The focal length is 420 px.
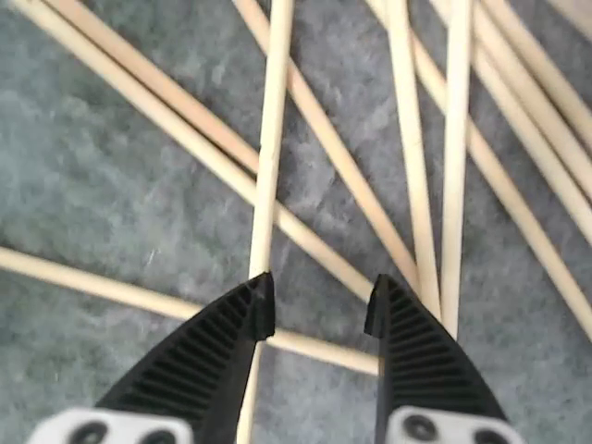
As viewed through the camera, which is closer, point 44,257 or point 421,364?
point 421,364

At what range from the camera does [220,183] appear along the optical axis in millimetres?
129

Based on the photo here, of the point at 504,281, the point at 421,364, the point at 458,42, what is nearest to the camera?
the point at 421,364

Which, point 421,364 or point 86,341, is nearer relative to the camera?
point 421,364

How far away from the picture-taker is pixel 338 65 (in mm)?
123

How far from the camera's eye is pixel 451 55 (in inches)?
4.64

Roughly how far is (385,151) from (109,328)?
0.352ft

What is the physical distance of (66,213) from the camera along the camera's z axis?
0.130 metres

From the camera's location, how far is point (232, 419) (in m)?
0.095

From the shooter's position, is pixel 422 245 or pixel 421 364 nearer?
pixel 421 364

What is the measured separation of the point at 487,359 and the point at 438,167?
0.073 m

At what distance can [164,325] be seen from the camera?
140mm

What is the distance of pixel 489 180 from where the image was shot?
131 mm

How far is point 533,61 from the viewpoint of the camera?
0.122 meters

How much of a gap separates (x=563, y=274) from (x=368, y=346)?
0.227ft

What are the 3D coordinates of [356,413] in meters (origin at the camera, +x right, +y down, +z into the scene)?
(0.019, 0.070, 0.153)

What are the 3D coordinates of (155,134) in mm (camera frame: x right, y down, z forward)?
(-44, -26, 125)

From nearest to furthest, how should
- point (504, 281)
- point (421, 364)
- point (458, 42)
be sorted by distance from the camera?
point (421, 364)
point (458, 42)
point (504, 281)

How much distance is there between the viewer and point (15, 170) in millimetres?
126

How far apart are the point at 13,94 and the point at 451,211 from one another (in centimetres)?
13.3

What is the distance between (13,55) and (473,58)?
0.434 feet

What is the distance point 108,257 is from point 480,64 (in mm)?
128

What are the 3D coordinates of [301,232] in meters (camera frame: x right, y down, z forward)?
(-0.001, 0.003, 0.132)
